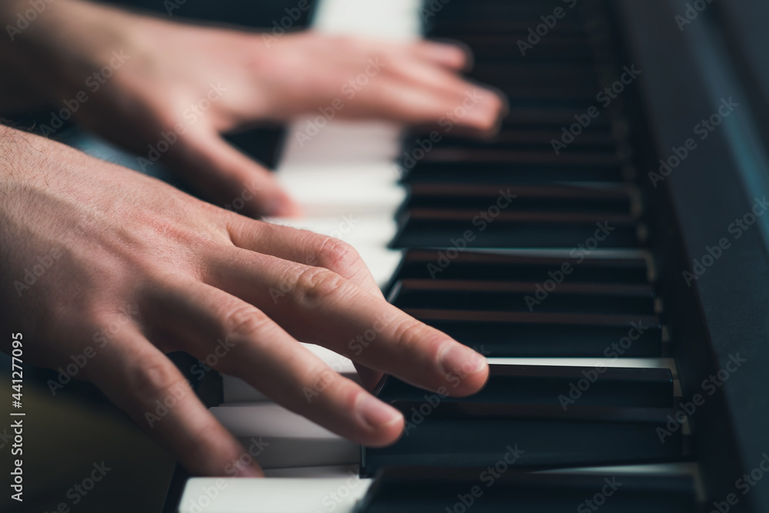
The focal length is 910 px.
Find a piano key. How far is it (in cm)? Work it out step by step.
Pixel: (524, 432)
Endpoints: (363, 448), (681, 434)
Size in the image = sqrt((681 - 363)^2 + (448 - 434)^2) = 318 px
Actual size ≈ 9.3 cm
Distance from the camera = focal length * actual size / size in the image = 910 * 9.3 / 318 = 26.6 cm
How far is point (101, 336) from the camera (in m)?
0.27
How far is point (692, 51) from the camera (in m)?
0.37
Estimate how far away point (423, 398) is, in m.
0.28
